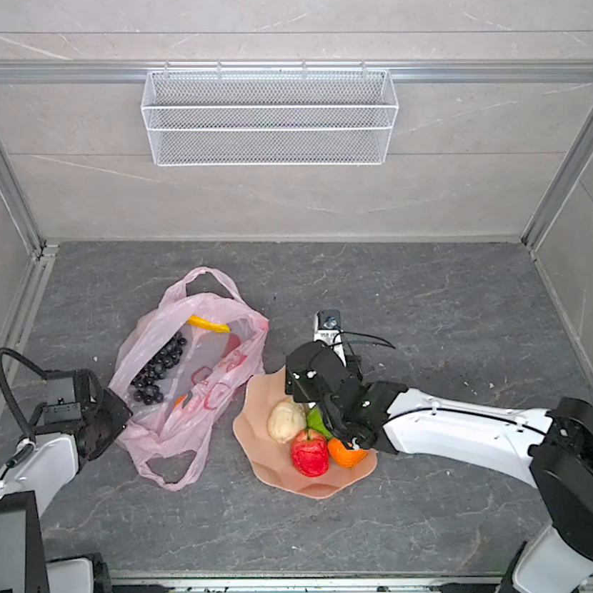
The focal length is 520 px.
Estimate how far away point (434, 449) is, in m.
0.586
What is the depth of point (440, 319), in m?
1.091
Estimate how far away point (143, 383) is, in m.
0.960
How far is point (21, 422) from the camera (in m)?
0.634
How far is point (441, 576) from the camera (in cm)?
79.7
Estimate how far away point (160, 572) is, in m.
0.793
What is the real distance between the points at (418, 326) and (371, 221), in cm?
29.3
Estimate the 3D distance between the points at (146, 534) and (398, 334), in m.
0.600
